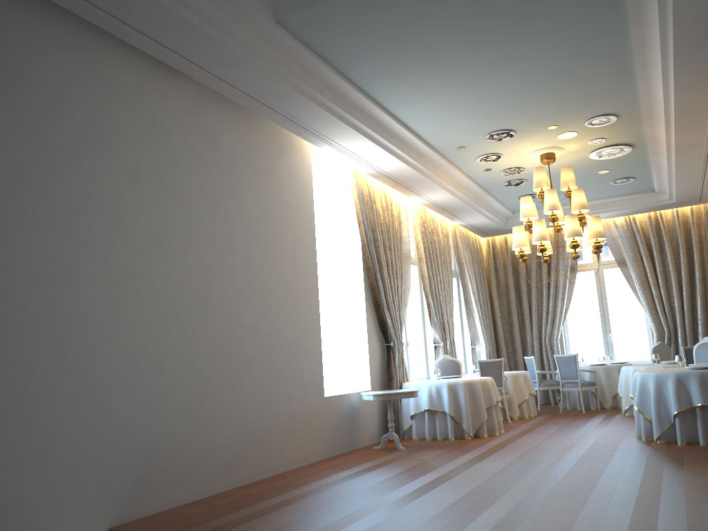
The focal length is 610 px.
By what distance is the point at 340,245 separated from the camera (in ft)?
31.8

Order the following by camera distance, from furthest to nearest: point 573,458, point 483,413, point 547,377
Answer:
point 547,377 → point 483,413 → point 573,458

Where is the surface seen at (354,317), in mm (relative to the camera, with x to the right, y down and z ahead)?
(5, 803, 9427)

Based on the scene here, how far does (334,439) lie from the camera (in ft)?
26.4

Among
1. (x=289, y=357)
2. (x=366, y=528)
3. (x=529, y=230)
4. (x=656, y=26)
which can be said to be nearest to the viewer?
(x=366, y=528)

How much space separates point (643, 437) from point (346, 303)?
4437mm

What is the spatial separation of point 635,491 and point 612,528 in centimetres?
116

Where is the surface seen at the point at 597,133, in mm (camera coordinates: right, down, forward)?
(3625, -1969, 9118)

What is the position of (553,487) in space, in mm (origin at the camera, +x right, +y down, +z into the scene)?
(1715, 1906, 5273)

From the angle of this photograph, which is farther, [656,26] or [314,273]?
[314,273]

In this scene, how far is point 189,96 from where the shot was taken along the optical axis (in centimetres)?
635

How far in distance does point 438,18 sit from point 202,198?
2928mm

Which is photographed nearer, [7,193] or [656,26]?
[7,193]

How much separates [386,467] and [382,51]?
14.7 ft

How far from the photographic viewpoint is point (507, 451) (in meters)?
7.44

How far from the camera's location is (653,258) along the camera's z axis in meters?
13.5

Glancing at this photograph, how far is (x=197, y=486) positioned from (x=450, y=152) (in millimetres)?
6169

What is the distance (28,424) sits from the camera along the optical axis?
171 inches

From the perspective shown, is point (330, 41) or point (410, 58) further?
point (410, 58)

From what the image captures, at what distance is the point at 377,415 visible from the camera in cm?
924

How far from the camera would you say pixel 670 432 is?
7349 mm

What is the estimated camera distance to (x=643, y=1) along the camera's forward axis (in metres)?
5.64

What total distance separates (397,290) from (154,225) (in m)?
5.18
